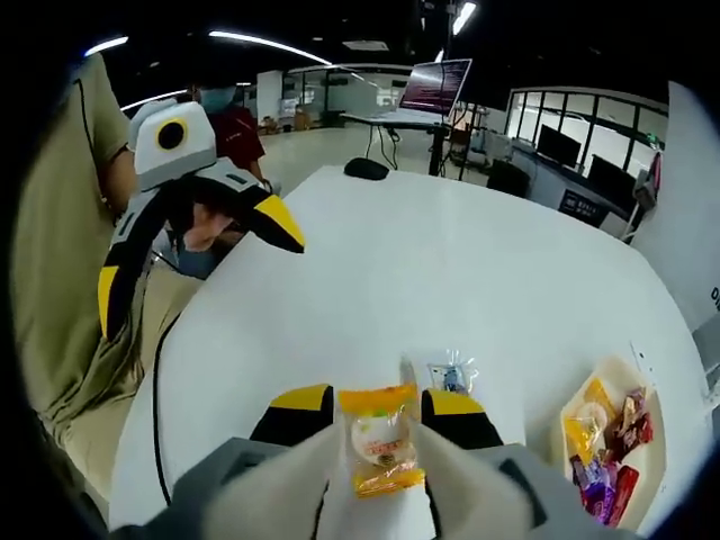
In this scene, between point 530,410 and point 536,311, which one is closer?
point 530,410

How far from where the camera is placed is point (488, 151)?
10.907 ft

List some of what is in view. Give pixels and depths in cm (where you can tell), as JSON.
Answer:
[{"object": "orange snack packet", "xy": [380, 437], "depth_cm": 11.0}, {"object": "white table", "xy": [450, 270], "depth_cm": 25.9}, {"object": "small clear packet", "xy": [450, 375]}]

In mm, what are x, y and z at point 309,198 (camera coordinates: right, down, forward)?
(-107, -139, 375)

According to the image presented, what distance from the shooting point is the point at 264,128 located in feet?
14.199

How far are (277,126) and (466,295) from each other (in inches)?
239.25

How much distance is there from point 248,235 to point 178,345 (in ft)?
0.585

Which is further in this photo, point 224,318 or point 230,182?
point 224,318

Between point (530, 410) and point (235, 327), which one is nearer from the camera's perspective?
point (530, 410)

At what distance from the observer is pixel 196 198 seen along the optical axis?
0.157 m

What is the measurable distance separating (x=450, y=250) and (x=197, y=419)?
318mm

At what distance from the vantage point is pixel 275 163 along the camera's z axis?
3.007 metres

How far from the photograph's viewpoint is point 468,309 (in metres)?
0.217

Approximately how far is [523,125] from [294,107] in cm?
519.7

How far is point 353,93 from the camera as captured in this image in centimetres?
393.0

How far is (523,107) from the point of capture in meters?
3.425

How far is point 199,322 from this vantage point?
179mm

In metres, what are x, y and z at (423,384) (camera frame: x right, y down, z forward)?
(0.034, 0.070, 0.147)
